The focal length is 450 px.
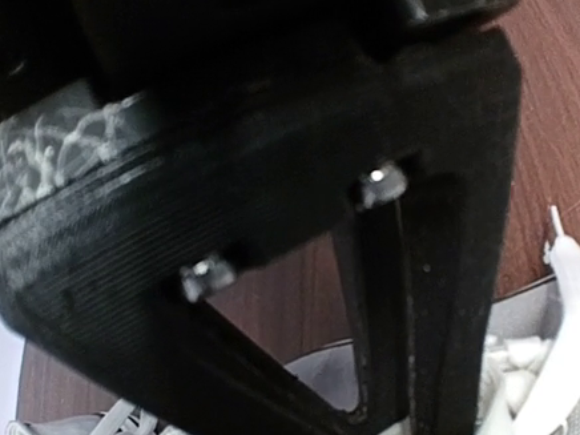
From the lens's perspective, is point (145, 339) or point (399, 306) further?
point (399, 306)

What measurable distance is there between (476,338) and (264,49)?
0.048 meters

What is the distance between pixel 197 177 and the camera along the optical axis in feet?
0.129

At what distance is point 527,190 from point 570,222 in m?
0.022

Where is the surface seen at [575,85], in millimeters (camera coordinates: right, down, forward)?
(118, -59, 156)

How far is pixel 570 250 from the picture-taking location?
112mm

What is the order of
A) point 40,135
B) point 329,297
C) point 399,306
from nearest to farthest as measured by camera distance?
point 40,135 < point 399,306 < point 329,297

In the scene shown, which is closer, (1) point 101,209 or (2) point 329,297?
(1) point 101,209

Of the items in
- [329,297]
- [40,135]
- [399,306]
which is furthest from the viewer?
[329,297]

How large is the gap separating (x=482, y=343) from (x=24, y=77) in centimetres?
6.6

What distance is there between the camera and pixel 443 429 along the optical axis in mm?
64

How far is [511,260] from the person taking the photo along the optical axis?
0.150 metres

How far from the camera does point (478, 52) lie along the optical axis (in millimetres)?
44

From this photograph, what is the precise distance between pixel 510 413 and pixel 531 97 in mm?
146

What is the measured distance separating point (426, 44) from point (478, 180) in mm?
17

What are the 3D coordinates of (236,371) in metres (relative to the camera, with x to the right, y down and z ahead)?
(-0.007, 0.018, 0.051)

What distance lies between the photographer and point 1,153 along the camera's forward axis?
0.035 meters

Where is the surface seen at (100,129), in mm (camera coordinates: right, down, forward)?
(-17, -8, 37)

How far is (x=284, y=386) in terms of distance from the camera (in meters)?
0.057

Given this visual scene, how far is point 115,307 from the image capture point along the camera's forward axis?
41 millimetres

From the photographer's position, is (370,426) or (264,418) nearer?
(264,418)

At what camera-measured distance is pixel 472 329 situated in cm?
5.8

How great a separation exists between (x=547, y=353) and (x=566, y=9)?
0.180 meters
